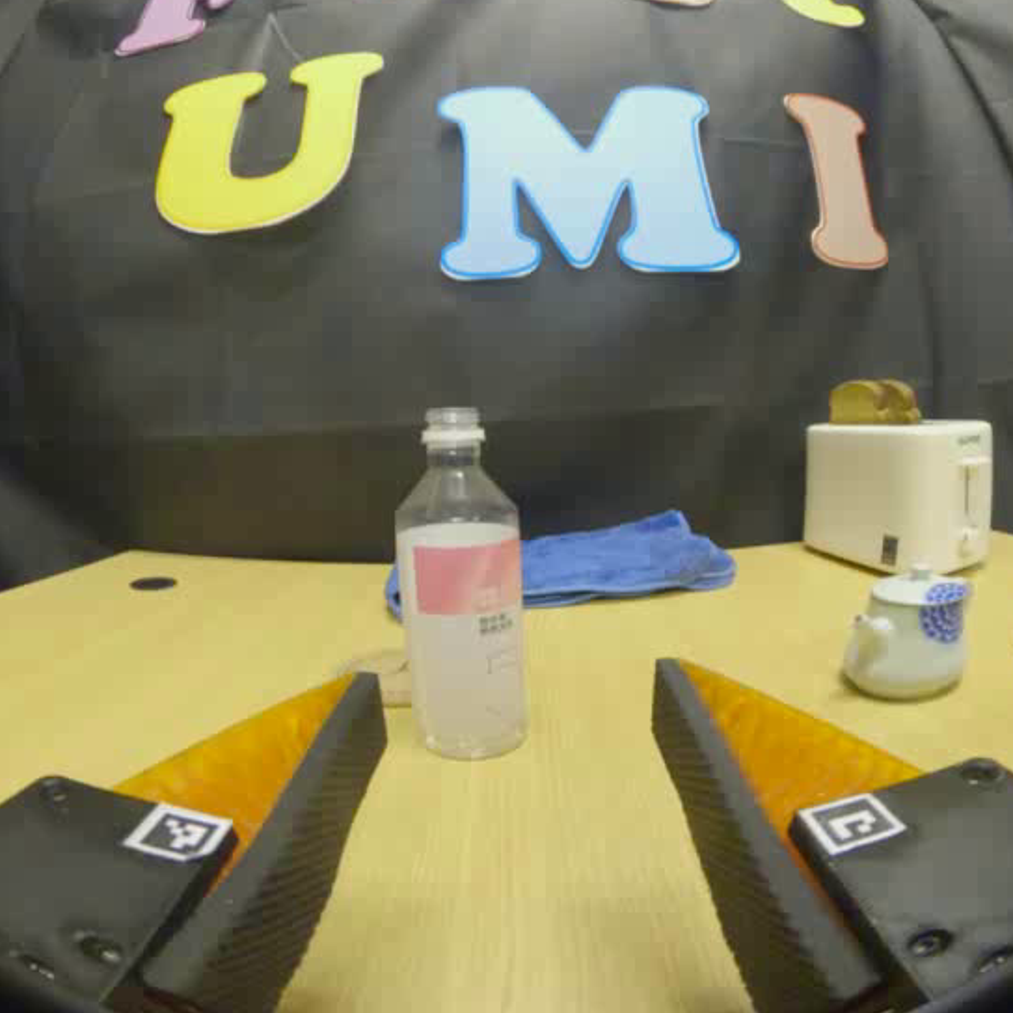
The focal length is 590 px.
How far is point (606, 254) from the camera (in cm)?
70.7
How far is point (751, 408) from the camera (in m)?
0.70
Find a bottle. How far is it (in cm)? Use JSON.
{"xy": [455, 520], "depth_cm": 28.1}
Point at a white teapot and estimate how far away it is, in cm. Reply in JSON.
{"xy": [902, 663], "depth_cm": 25.8}
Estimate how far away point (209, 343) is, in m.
0.73
